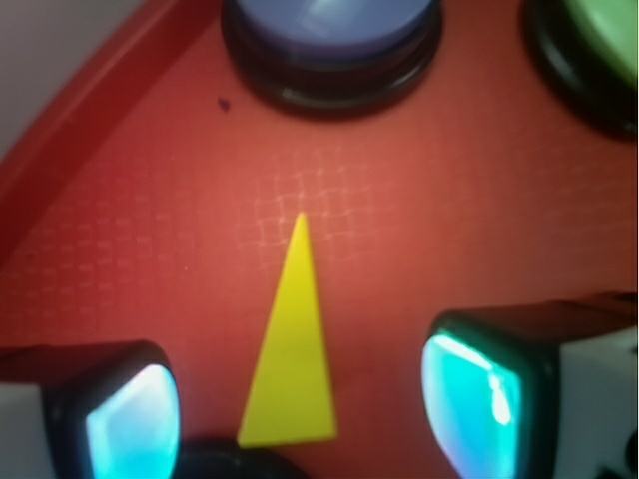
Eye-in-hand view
Question: I need to know if pixel <181, 263> is closer than 60 millimeters to the camera.
Answer: no

Question: Distance of pixel <175, 333> from the lens?
Answer: 121 millimeters

Question: Tell me the distance between pixel <589, 82> and pixel <208, 253>.
Answer: 161 millimeters

Question: Estimate how far from the lens pixel <84, 62> is.
Answer: 120 millimeters

Question: Please tell me the depth of pixel <589, 82> as seen from the camera.
Answer: 114 millimeters

Question: camera to pixel <386, 400> distance pls
Answer: 116 millimeters

Question: What's the camera depth reading for pixel <208, 253>?
Answer: 125 millimeters

Question: Say the depth of pixel <554, 96>.
Answer: 128 millimeters

